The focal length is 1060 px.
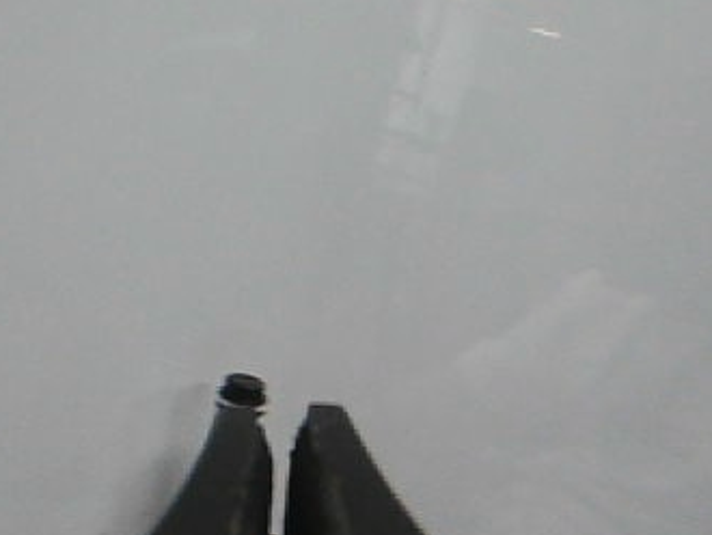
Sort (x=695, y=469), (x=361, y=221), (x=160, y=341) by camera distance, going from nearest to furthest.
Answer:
1. (x=160, y=341)
2. (x=361, y=221)
3. (x=695, y=469)

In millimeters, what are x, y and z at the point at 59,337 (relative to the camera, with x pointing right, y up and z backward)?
(-83, -20, -294)

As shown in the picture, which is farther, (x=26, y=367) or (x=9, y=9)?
(x=26, y=367)

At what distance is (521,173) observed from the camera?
42.7 cm

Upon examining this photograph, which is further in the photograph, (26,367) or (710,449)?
(710,449)

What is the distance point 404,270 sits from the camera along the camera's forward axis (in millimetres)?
392

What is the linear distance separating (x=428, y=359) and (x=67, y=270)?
0.172 m

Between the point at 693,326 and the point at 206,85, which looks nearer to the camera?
the point at 206,85

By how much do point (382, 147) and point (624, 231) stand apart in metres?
0.175

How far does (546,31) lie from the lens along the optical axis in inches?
16.20

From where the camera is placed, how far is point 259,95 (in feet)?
1.044

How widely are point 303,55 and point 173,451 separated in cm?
13.1

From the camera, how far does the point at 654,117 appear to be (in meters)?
0.486

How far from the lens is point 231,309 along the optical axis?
0.337 metres

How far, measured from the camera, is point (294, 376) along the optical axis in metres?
0.367

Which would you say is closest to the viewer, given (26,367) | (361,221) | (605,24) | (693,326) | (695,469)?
(26,367)

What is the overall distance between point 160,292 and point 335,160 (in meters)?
0.076

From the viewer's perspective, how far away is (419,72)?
366 millimetres

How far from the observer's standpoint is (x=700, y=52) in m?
0.499

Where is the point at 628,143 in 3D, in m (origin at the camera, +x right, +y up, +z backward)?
(0.120, 0.055, -0.476)

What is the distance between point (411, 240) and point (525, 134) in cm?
7.0

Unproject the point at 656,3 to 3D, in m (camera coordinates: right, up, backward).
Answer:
(0.130, 0.114, -0.463)

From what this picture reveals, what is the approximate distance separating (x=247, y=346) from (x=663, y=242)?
257mm
